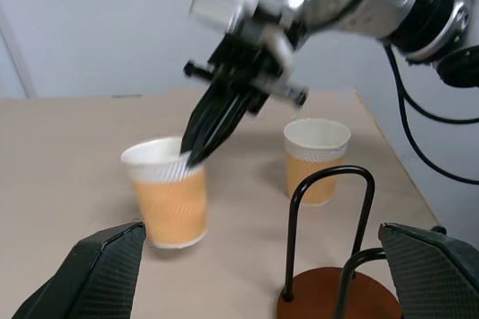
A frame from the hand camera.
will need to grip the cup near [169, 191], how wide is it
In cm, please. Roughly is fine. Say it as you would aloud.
Six centimetres.

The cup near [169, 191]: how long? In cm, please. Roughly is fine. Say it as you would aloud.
Eleven centimetres.

